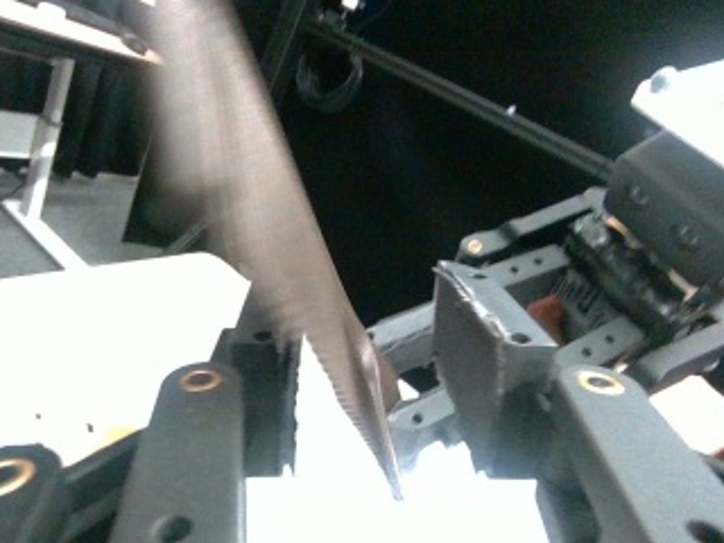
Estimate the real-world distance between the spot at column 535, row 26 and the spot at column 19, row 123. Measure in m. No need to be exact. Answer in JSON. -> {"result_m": 1.53}
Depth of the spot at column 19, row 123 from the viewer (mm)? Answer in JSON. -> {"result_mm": 1479}
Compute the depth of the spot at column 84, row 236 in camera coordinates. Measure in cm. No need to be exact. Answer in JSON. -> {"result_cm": 175}
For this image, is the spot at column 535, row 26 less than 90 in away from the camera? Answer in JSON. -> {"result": true}
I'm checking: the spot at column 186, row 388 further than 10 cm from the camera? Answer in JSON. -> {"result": false}
